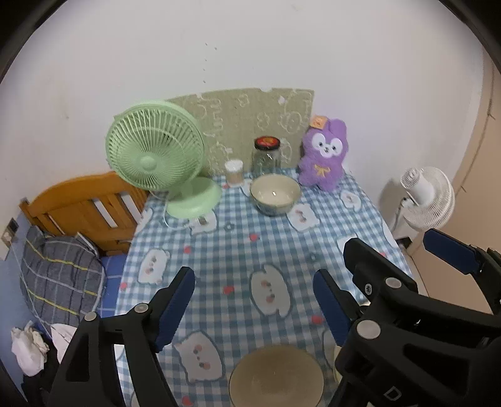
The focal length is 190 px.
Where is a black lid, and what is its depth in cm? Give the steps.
Location: (267, 143)
Edges: (254, 143), (280, 143)
Size in the image = 280 − 254 = 26 px
Real size ≈ 6.9 cm
Distance = focal length × real size / size in the image = 190 × 6.9 / 26 = 50.4 cm
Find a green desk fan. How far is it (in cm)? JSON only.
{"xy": [157, 157], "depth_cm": 31.2}
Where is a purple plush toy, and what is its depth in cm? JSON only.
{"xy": [324, 153], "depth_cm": 49.7}
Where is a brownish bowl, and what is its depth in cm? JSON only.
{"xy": [276, 377], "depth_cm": 20.2}
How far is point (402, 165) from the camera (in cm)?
65.7
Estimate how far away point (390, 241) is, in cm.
42.0
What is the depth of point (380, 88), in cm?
41.6
